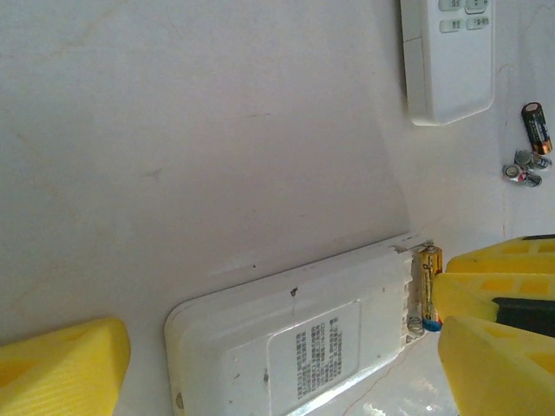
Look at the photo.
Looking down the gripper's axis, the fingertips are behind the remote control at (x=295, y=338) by 0.012 metres.
